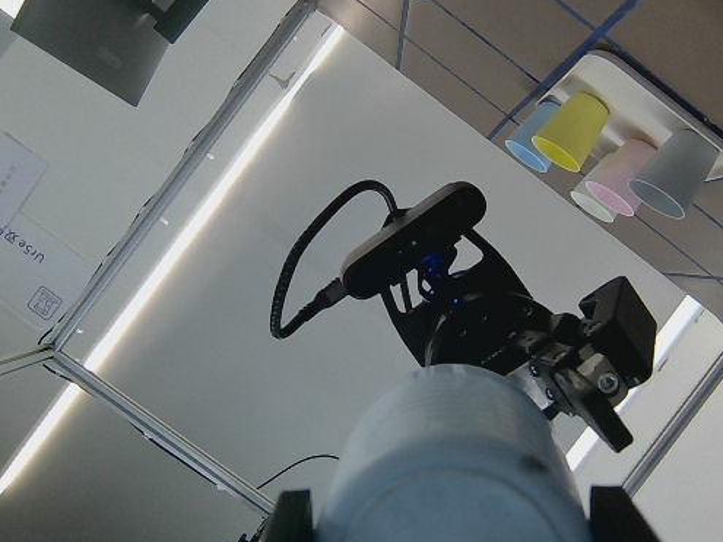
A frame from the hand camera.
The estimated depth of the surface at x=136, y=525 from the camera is 2.70 m.
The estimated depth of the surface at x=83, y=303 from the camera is 1.46 m.
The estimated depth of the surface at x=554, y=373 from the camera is 0.26 m.
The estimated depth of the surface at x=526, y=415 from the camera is 0.16 m.
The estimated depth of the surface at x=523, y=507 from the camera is 0.13 m.
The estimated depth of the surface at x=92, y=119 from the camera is 2.66 m.
